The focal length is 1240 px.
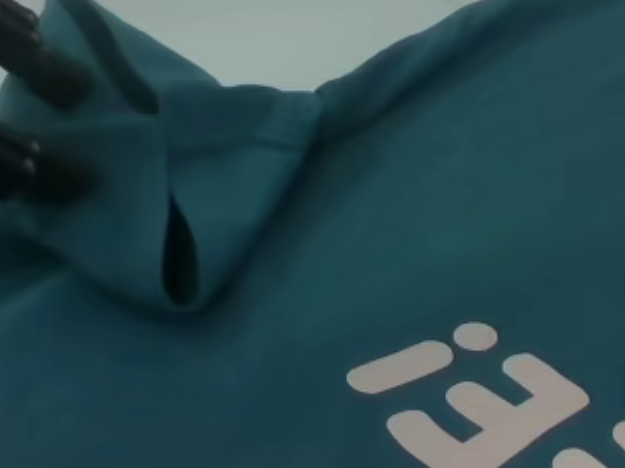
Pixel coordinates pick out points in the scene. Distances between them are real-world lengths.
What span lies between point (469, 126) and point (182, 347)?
0.16m

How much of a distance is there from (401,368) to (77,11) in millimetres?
200

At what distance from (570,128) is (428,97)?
0.06 m

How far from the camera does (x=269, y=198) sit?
1.531ft

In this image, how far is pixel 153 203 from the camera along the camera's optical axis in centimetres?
43.6

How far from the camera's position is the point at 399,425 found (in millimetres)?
372

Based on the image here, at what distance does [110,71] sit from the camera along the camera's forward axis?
0.47 meters

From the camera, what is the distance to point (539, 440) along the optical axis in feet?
1.19

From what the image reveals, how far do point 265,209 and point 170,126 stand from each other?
0.153ft

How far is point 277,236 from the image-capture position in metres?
0.46

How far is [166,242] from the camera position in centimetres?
43.3

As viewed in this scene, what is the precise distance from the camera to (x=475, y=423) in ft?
1.21

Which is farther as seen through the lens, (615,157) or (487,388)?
(615,157)

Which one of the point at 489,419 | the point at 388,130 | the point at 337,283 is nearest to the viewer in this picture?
the point at 489,419

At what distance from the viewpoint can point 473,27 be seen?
56.3cm

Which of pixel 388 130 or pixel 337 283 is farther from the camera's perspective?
pixel 388 130

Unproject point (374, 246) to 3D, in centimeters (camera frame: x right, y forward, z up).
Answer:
(2.2, 44.6, -0.4)

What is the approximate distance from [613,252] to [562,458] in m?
0.10

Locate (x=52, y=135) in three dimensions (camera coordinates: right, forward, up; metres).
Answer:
(-0.097, 0.460, 0.037)

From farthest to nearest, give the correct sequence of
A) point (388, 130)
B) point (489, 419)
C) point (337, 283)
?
point (388, 130) → point (337, 283) → point (489, 419)

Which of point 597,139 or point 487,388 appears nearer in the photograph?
point 487,388

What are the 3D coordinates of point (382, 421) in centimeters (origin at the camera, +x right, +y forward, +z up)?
(2.1, 37.5, -5.5)

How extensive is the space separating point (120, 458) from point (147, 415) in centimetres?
1.8
